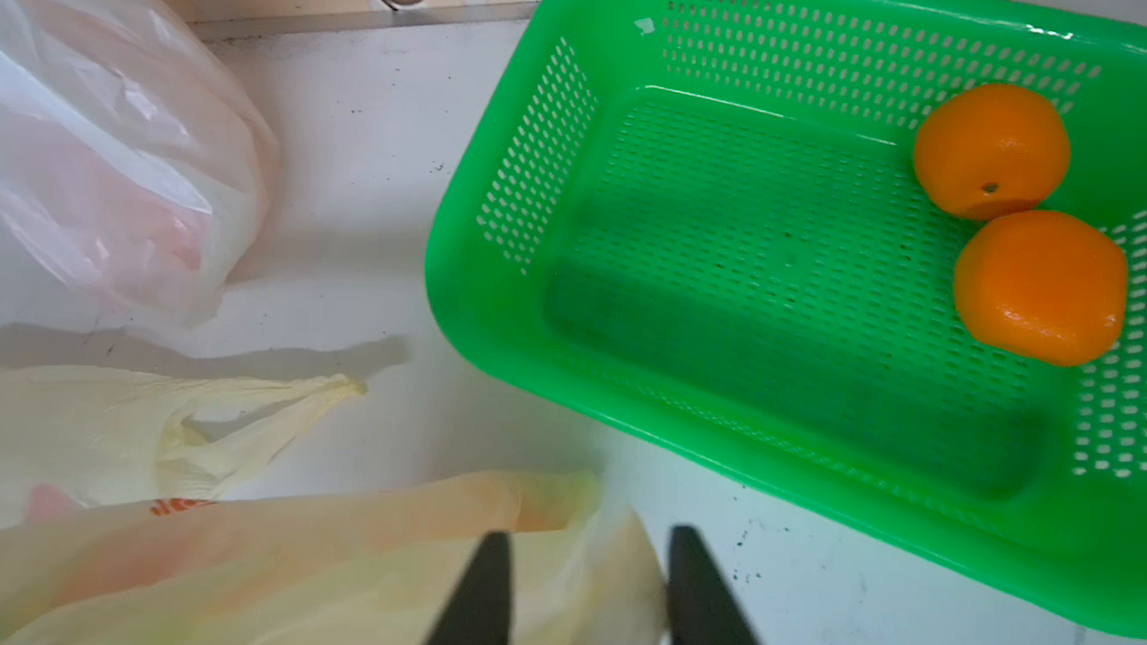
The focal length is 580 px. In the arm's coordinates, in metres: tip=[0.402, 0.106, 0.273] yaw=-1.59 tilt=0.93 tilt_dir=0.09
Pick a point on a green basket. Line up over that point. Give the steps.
Green basket: pixel (861, 0)
Where the gripper would land: (598, 565)
Error right in the image ≈ 0.135 m
Error up in the image ≈ 0.266 m
Image right, in the arm's axes = (cos(yaw), sin(yaw)) = (cos(-1.59), sin(-1.59)) = (-0.019, -1.000)
Image up, in the arm's axes = (-sin(yaw), cos(yaw)) = (1.000, -0.019)
Move = error right · image right + error up · image up = 0.135 · (-0.019, -1.000) + 0.266 · (1.000, -0.019) = (0.263, -0.140) m
New position = tip + move = (0.402, 0.106) + (0.263, -0.140) = (0.665, -0.034) m
Length of the move = √(0.263² + (-0.140)²) = 0.298 m
Lined up before the move (within 0.02 m)? 0.298 ≥ 0.02, so no
